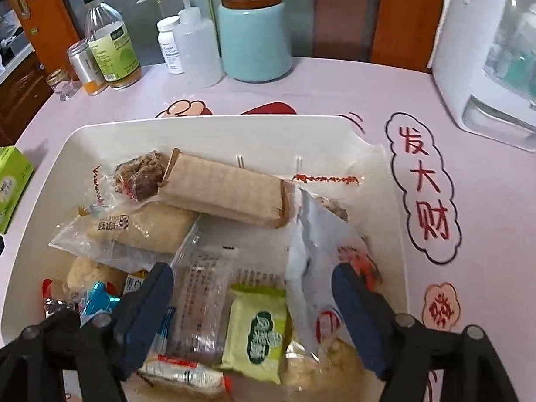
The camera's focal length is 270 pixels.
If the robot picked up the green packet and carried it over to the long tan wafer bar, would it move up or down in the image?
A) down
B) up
B
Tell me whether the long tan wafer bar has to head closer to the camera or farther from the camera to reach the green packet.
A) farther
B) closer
B
